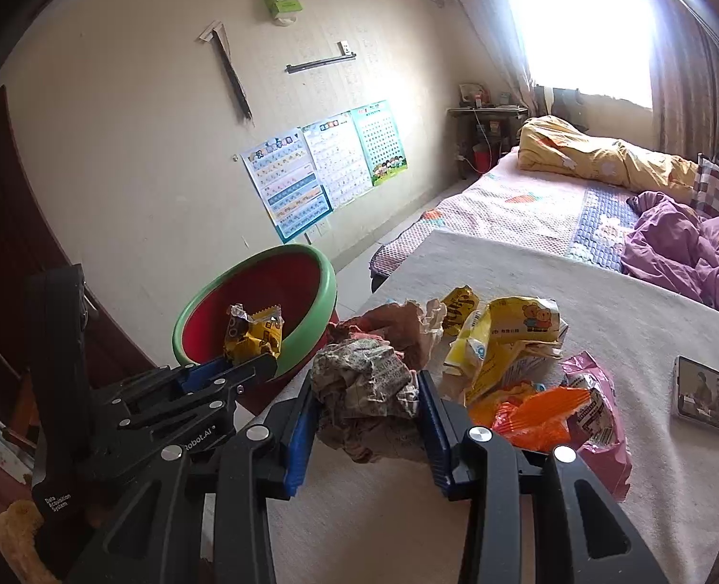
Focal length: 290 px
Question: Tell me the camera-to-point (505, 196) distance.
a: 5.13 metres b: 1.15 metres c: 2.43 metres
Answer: b

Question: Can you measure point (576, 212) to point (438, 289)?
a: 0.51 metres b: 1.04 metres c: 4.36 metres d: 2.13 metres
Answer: b

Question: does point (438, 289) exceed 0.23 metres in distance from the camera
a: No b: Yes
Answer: b

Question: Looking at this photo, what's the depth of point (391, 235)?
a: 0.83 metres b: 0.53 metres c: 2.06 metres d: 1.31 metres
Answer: c

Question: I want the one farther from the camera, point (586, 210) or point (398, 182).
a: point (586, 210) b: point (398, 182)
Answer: b

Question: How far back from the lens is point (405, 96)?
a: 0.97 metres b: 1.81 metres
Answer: b

